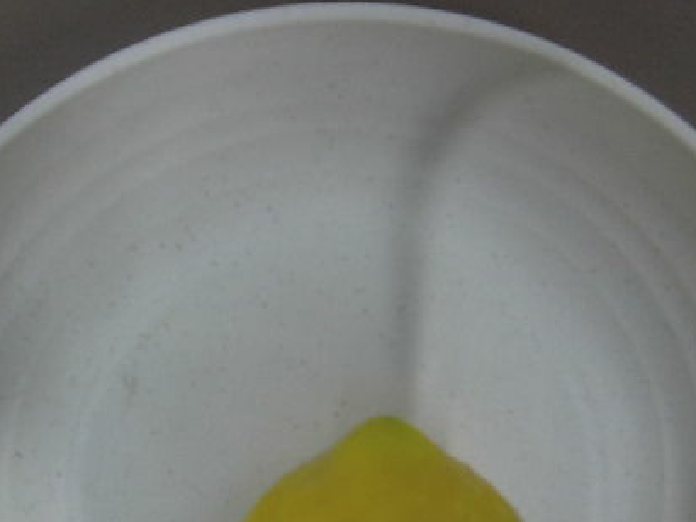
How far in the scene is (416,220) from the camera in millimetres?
165

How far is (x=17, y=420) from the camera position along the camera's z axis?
0.16m

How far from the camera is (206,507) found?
17.0 centimetres

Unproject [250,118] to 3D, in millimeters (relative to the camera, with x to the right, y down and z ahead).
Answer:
(-19, -28, 154)

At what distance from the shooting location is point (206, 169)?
0.16 metres

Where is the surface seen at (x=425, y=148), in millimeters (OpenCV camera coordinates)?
(15, -22, 161)

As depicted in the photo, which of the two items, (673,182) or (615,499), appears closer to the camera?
(673,182)

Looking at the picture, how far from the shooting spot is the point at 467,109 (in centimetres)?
15.5

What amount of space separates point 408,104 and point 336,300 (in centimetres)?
4.2

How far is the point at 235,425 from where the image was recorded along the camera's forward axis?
0.17 m

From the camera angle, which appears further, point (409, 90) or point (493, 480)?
point (493, 480)

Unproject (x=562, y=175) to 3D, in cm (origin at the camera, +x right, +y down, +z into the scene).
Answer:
(4.2, -1.7, 16.0)

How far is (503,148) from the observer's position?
0.522 feet

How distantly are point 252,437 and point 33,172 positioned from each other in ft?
0.23

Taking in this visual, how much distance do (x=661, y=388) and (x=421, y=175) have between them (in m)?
0.07

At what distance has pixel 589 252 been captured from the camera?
16.5 centimetres

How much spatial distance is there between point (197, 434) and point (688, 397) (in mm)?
105

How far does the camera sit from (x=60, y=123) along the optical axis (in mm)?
141

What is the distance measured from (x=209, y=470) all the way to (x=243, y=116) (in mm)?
76

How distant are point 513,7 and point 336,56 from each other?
43 mm
